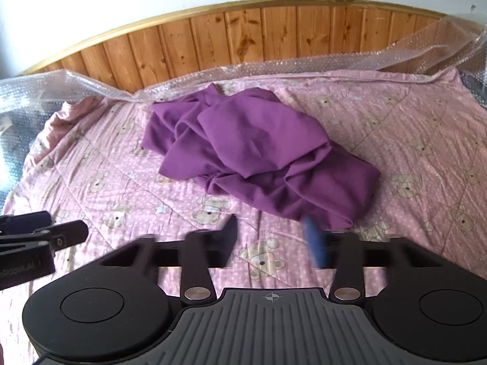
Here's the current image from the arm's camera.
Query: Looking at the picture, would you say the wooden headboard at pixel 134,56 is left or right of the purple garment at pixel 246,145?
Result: left
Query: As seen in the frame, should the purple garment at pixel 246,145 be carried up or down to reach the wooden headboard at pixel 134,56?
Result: up
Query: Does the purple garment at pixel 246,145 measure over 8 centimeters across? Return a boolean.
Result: True
